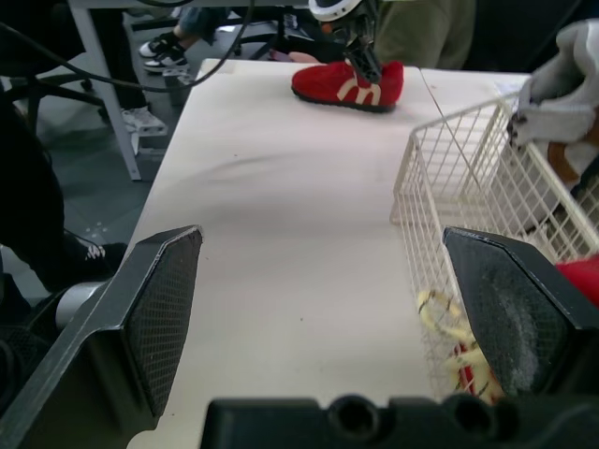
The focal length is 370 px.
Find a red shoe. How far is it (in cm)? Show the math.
Pixel: (323, 84)
Endpoints: (292, 86), (401, 86)
Span in pixels = 401 - 292 = 109 px
True span ≈ 15.5 cm
Distance = focal length · true span / span in pixels = 370 · 15.5 / 109 = 52.6 cm
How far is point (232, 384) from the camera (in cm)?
25.8
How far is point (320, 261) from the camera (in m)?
0.33
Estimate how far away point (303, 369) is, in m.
0.27
